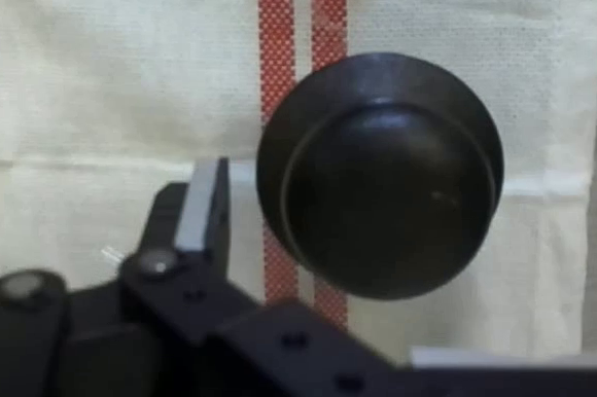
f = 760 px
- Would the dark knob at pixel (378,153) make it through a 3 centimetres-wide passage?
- no
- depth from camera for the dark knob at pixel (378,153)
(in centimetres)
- roughly 15.6 centimetres
